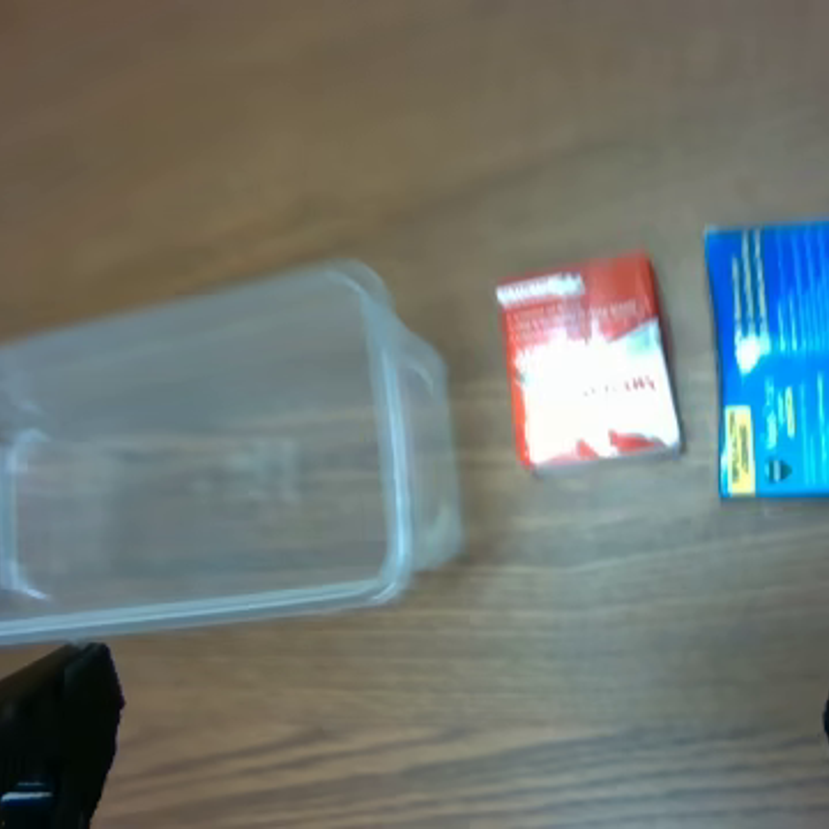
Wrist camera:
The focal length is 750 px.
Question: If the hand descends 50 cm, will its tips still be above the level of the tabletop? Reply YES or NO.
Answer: NO

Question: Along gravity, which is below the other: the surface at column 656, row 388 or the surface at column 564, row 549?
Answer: It's the surface at column 564, row 549.

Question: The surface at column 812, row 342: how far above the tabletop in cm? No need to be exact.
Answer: Its height is 3 cm.

